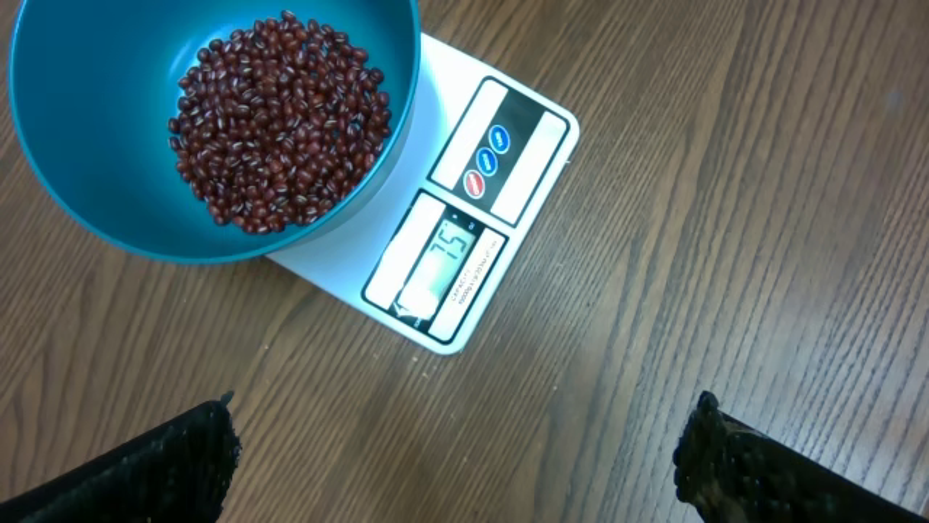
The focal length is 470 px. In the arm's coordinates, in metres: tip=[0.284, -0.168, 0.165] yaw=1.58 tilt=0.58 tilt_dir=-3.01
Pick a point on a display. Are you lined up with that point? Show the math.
Display: pixel (443, 256)
Going straight down, the gripper lands at: (488, 358)
Gap right in the picture ≈ -0.023 m
Gap up in the picture ≈ 0.055 m
Picture right, in the arm's axes = (cos(yaw), sin(yaw)) = (cos(1.58), sin(1.58)) = (-0.009, 1.000)
Picture up, in the arm's axes = (-sin(yaw), cos(yaw)) = (-1.000, -0.009)
Move = gap right × picture right + gap up × picture up = -0.023 × (-0.009, 1.000) + 0.055 × (-1.000, -0.009) = (-0.055, -0.023) m
Goal = tip + move = (0.284, -0.168) + (-0.055, -0.023) = (0.229, -0.191) m
Length of the move = √((-0.055)² + (-0.023)²) = 0.060 m
Lined up (within 0.02 m)? 0.060 ≥ 0.02, so no
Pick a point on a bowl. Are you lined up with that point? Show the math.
Bowl: pixel (102, 51)
Going straight down, the gripper lands at: (488, 358)
Gap right in the picture ≈ -0.178 m
Gap up in the picture ≈ 0.144 m
Picture right, in the arm's axes = (cos(yaw), sin(yaw)) = (cos(1.58), sin(1.58)) = (-0.009, 1.000)
Picture up, in the arm's axes = (-sin(yaw), cos(yaw)) = (-1.000, -0.009)
Move = gap right × picture right + gap up × picture up = -0.178 × (-0.009, 1.000) + 0.144 × (-1.000, -0.009) = (-0.142, -0.179) m
Goal = tip + move = (0.284, -0.168) + (-0.142, -0.179) = (0.142, -0.347) m
Length of the move = √((-0.142)² + (-0.179)²) = 0.228 m
Lined up (within 0.02 m)? 0.228 ≥ 0.02, so no
